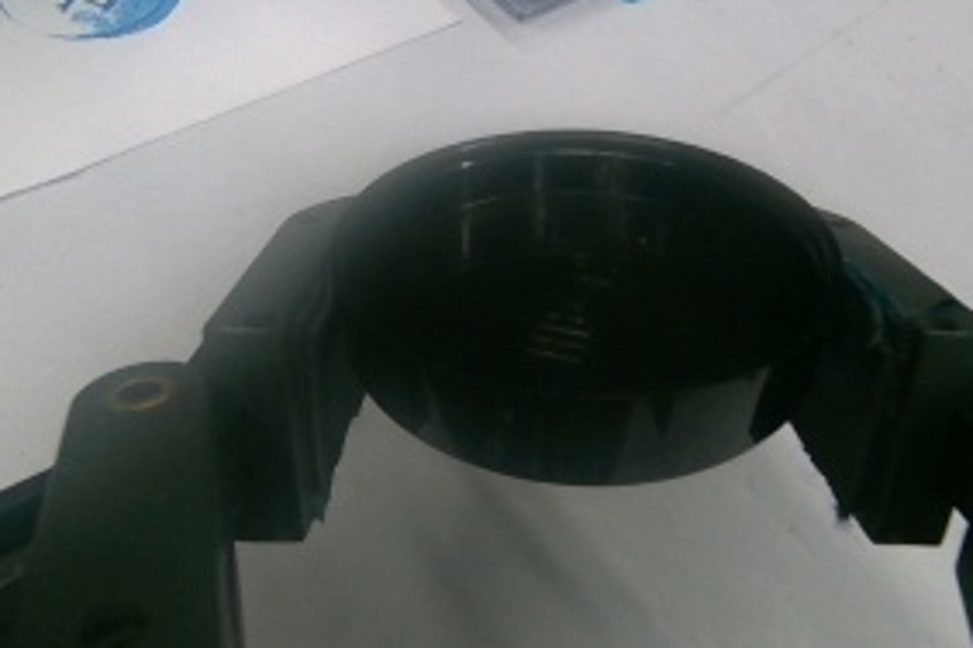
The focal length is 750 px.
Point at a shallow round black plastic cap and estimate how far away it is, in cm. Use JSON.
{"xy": [588, 274], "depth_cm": 8.5}
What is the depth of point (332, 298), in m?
0.079
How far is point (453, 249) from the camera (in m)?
0.085
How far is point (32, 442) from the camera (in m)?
0.124
